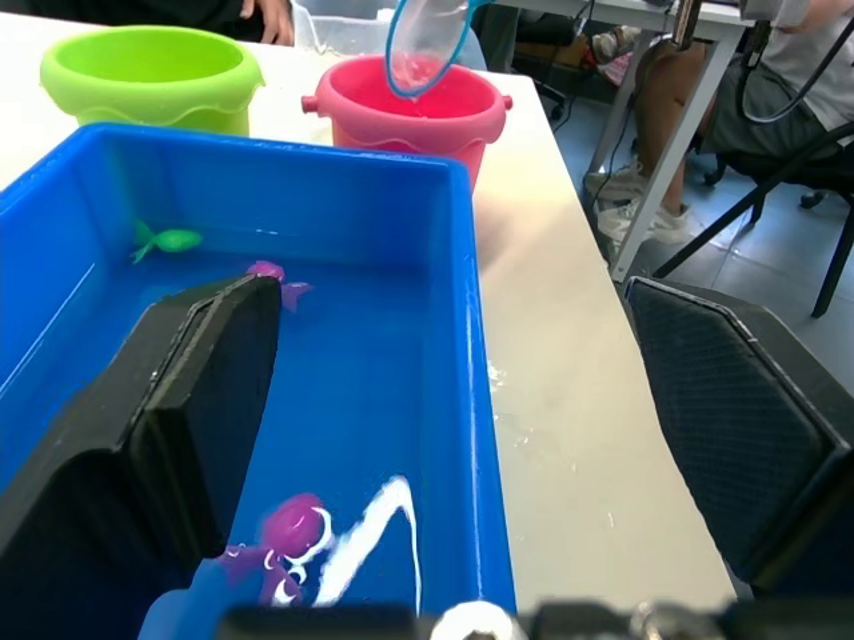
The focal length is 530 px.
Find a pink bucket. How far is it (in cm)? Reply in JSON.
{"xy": [363, 114], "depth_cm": 27.7}
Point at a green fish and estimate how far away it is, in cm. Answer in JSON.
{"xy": [174, 240], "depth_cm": 27.9}
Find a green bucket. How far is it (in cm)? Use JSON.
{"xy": [87, 80], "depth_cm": 26.2}
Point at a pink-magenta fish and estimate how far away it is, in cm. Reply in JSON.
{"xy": [291, 290], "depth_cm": 27.0}
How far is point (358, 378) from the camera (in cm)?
23.1
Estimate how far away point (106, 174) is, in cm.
25.3
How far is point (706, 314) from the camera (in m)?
0.074
